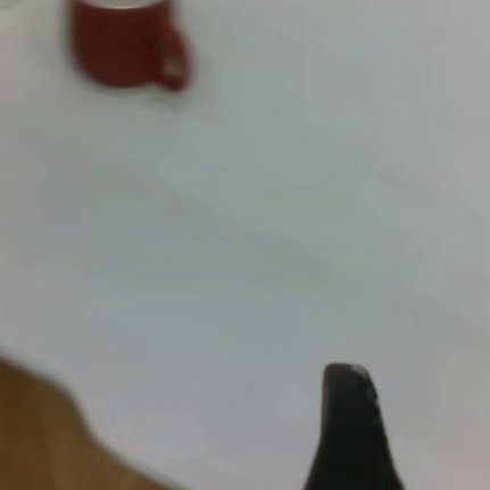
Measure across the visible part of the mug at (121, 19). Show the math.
Actual size ≈ 8.0 cm
Edges: (69, 19), (172, 19)
Apparent size = 172 − 69 = 103 px
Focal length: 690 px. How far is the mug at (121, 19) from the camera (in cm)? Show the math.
Distance = focal length × actual size / apparent size = 690 × 8.0 / 103 = 53.6 cm
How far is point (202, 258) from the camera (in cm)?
51.9
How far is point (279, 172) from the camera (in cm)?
56.5
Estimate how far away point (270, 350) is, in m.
0.486
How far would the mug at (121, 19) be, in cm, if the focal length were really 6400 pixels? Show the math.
Distance = focal length × actual size / apparent size = 6400 × 8.0 / 103 = 497.1 cm
